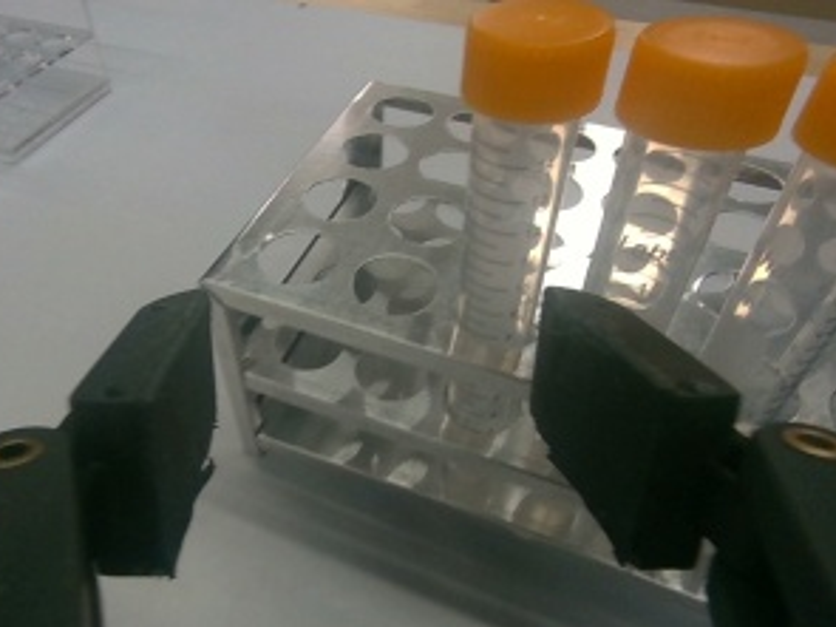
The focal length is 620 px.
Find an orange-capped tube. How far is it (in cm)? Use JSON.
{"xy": [537, 41], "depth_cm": 8.3}
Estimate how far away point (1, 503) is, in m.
0.061
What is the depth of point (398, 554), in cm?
17.1
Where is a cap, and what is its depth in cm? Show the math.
Location: (718, 66)
Edges: (630, 62), (789, 101)
Apparent size = sqrt((789 - 630)**2 + (101 - 62)**2) = 164 px
True size ~ 2.0 cm
Distance from the camera = focal length * true size / apparent size = 620 * 2.0 / 164 = 7.6 cm
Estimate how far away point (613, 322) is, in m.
0.087
